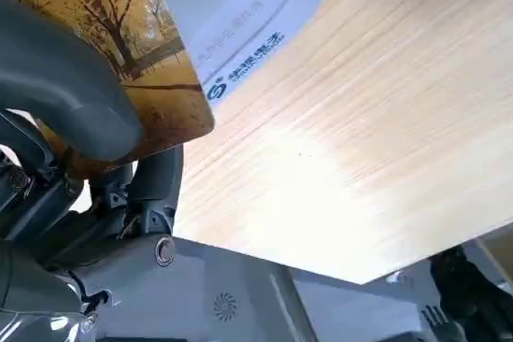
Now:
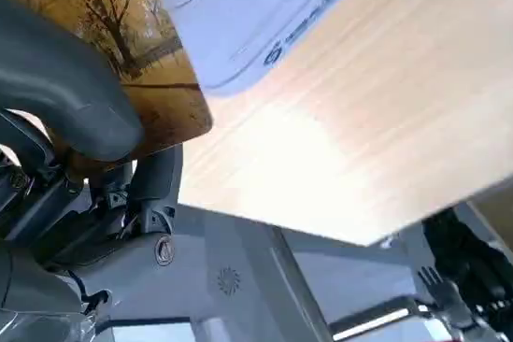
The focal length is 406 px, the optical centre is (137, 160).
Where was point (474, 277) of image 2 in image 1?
[481, 321]
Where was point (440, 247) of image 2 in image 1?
[447, 286]
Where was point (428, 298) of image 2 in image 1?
[432, 338]
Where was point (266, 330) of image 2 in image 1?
out of view
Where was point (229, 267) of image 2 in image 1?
[226, 292]
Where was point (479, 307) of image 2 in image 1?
out of view
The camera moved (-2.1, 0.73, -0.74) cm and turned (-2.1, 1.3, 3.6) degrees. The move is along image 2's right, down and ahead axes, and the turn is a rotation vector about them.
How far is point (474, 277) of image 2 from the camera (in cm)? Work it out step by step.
In image 1: (481, 321)
Lens distortion: small
Without the rotation = (481, 321) rotated by (2.1, -1.3, -3.6) degrees = (470, 280)
Shift in x = 470 - 474 = -4 px, too small to triangulate
Depth ≈ 165.3 cm
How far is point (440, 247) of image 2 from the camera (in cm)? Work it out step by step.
In image 1: (447, 286)
Lens distortion: small
Without the rotation = (447, 286) rotated by (2.1, -1.3, -3.6) degrees = (436, 249)
Shift in x = 436 - 440 = -4 px, too small to triangulate
Depth ≈ 175.5 cm
